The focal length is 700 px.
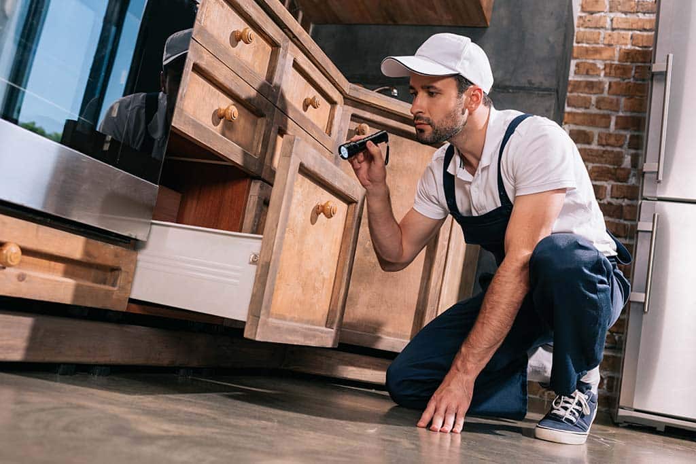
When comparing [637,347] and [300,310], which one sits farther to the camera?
[637,347]

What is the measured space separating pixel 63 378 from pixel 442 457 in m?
0.67

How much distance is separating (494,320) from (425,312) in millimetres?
738

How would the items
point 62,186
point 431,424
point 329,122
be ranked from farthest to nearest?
point 329,122 → point 431,424 → point 62,186

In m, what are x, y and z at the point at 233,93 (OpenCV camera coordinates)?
(-0.27, -0.33, 1.66)

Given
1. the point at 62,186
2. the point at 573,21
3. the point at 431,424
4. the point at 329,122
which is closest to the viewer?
the point at 62,186

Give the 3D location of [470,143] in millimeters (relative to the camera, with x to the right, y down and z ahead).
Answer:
(305, -221, 1758)

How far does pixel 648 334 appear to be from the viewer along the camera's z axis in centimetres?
245

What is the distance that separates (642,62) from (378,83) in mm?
1189

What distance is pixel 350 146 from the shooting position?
181 centimetres

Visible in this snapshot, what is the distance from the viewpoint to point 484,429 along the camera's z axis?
164cm

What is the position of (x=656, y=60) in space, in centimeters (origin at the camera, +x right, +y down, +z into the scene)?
(114, -64, 261)

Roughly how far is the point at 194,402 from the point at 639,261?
181cm

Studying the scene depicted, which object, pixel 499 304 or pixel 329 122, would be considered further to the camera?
pixel 329 122

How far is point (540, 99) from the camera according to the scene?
2.69 meters

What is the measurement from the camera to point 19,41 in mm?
1103

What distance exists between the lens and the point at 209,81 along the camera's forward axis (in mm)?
1579

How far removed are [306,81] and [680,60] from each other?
1451 mm

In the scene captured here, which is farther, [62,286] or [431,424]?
[431,424]

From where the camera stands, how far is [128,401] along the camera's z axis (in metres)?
1.11

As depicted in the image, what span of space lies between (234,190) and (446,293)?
835 mm

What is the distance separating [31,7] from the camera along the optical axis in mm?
1118

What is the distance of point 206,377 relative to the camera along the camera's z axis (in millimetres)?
1769
